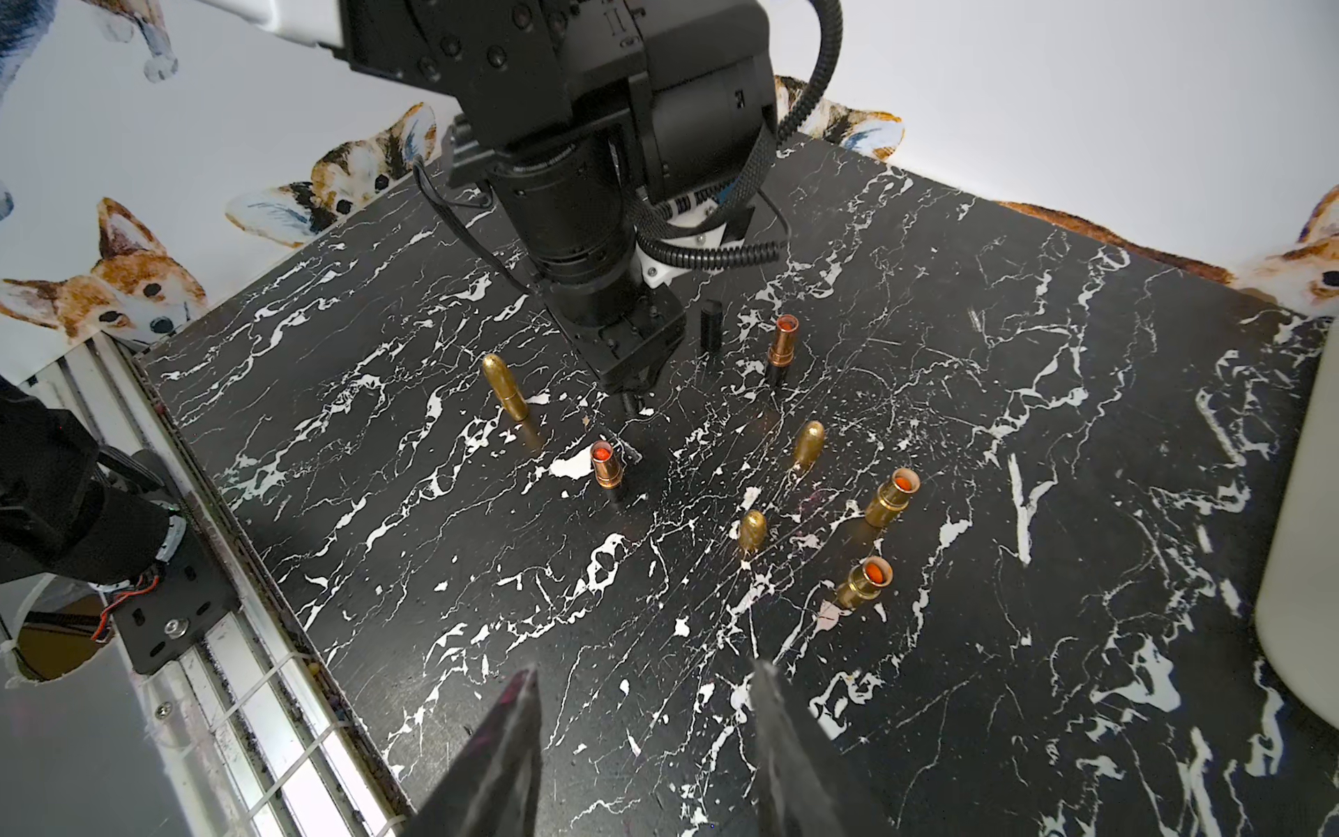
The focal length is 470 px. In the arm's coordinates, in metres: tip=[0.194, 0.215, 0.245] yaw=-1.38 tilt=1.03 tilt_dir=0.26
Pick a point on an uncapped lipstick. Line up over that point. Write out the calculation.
Uncapped lipstick: pixel (606, 462)
Where the gripper would land: (689, 723)
Offset right in the image ≈ -0.051 m
Offset up in the image ≈ 0.142 m
Image right, in the arm's axes = (cos(yaw), sin(yaw)) = (cos(-1.38), sin(-1.38)) = (0.190, -0.982)
Image up, in the arm's axes = (-sin(yaw), cos(yaw)) = (0.982, 0.190)
Move = offset right × image right + offset up × image up = -0.051 × (0.190, -0.982) + 0.142 × (0.982, 0.190) = (0.130, 0.077) m
New position = tip + move = (0.194, 0.215) + (0.130, 0.077) = (0.324, 0.292) m
Distance to move = √(0.130² + 0.077²) = 0.151 m
Lined up before moving (within 0.02 m)? 0.151 ≥ 0.02, so no
